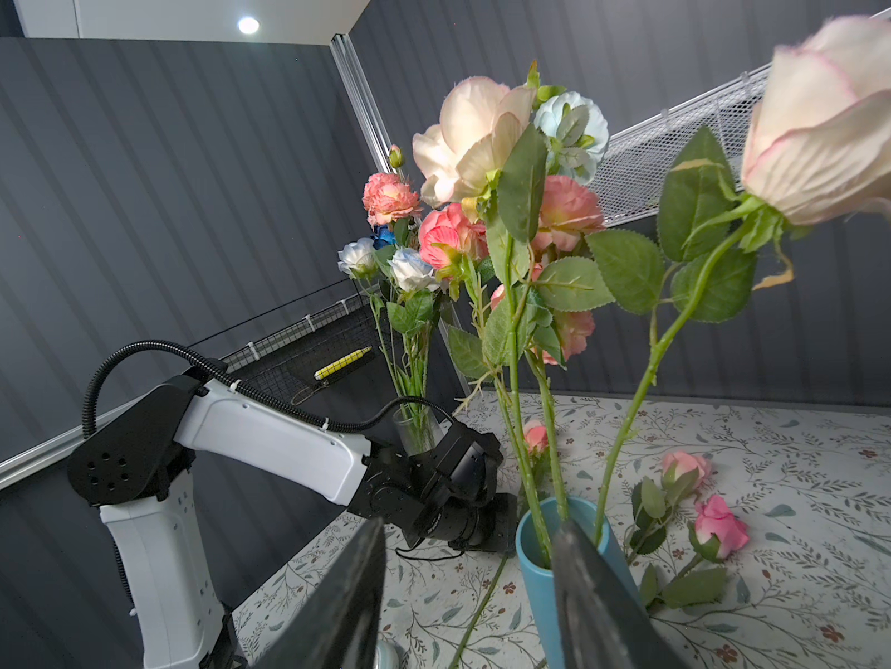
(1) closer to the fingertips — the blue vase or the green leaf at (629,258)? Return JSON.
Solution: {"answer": "green leaf"}
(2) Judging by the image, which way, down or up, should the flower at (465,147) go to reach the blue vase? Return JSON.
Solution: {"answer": "down"}
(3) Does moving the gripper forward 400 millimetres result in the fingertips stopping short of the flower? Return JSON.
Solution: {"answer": false}
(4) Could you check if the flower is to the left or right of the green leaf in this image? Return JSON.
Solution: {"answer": "left"}
